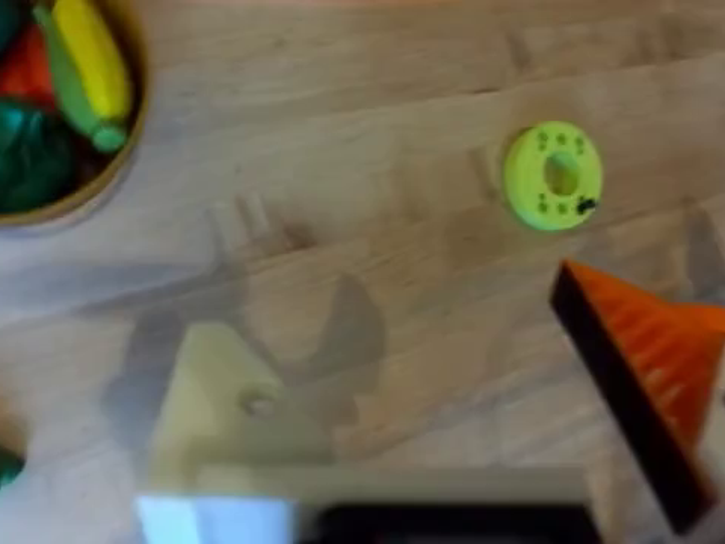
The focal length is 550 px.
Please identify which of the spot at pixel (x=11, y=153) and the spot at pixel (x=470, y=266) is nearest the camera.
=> The spot at pixel (x=11, y=153).
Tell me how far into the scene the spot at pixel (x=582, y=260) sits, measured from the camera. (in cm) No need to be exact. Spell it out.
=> Fifty-one centimetres.
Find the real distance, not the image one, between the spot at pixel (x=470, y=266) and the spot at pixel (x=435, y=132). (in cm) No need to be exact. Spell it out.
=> Eleven centimetres.
